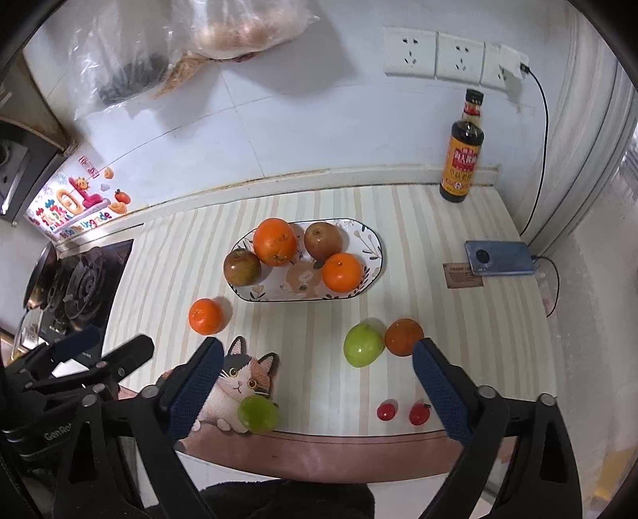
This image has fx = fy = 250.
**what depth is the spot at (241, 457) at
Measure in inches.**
11.5

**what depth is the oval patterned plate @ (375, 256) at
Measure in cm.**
40.1

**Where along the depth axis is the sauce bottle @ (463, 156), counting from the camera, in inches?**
13.8

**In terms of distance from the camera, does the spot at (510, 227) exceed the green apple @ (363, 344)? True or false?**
True

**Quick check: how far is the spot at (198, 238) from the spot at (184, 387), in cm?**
51.8

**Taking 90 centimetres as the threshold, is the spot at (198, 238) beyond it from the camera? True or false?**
False

